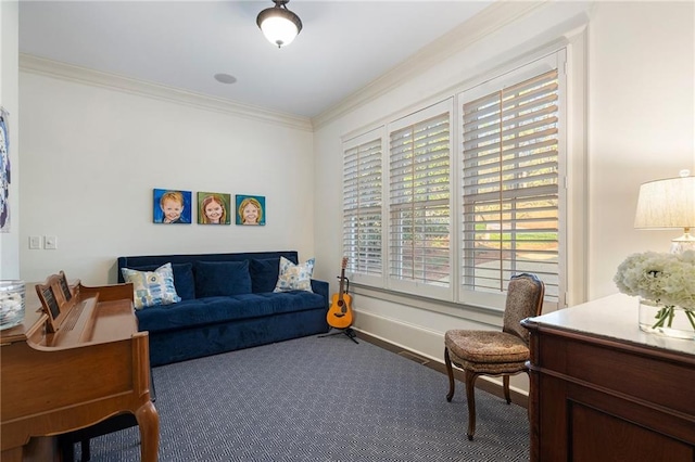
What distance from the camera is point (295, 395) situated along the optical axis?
2.40m

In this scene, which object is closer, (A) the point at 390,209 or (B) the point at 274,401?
(B) the point at 274,401

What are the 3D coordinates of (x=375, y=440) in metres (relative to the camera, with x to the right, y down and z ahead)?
(0.16, 1.21, 1.87)

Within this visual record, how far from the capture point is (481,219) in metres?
2.63

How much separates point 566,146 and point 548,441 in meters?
1.78

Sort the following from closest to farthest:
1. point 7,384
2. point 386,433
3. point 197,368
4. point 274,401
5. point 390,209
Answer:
1. point 7,384
2. point 386,433
3. point 274,401
4. point 197,368
5. point 390,209

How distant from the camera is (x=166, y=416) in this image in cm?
212

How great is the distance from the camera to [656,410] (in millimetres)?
913

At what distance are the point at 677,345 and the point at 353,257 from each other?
331 cm

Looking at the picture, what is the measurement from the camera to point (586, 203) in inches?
80.4

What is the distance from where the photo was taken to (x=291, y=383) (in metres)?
2.60

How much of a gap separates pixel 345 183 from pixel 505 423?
3046 millimetres

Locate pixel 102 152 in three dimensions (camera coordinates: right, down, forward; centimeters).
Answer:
(-263, -85, 350)

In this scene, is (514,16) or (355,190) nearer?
(514,16)

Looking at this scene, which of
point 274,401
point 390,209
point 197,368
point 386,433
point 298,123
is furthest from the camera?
point 298,123

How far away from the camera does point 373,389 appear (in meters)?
2.48

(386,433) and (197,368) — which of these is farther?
(197,368)

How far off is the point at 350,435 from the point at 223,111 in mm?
3922

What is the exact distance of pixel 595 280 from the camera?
78.9 inches

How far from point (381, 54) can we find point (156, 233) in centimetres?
315

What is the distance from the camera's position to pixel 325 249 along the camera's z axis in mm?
4684

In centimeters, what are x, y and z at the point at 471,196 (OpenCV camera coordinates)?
(103, -28, 271)

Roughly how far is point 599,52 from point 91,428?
343cm
